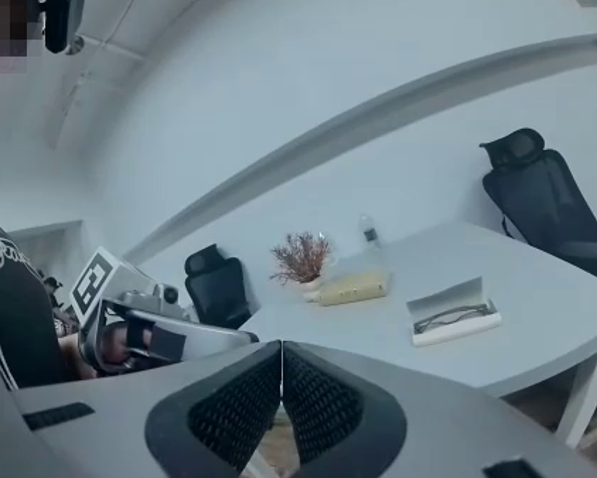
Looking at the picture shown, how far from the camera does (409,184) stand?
1066 mm

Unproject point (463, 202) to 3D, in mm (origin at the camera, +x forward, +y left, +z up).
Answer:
(985, -876, 190)

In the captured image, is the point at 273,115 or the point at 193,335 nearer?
the point at 193,335

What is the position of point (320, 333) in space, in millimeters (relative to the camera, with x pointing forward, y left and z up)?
(544, -61, -251)

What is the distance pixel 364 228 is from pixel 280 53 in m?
1.112

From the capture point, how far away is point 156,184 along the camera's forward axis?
148.8 cm

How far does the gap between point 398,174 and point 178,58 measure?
5.826ft

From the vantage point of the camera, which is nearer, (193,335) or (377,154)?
(193,335)

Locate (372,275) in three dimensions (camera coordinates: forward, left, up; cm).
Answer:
(68.4, -24.5, -11.8)

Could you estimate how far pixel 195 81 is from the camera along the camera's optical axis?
1.194 meters

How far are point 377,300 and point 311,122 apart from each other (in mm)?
908

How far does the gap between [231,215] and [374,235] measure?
95.9 centimetres

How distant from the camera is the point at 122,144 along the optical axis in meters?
1.574

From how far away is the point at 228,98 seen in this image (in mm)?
1146

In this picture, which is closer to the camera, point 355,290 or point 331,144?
point 355,290

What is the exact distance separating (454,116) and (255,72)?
3.733 feet

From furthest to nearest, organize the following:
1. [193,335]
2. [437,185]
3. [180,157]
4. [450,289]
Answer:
[180,157] → [437,185] → [450,289] → [193,335]

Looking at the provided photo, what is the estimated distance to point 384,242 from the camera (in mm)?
1171

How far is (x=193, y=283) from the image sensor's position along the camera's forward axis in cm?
152.7

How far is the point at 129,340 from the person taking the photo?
5.39 inches

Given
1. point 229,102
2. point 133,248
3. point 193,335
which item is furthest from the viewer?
point 133,248

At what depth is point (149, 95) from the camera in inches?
53.43

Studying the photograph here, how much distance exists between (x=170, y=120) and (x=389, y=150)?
1525 millimetres
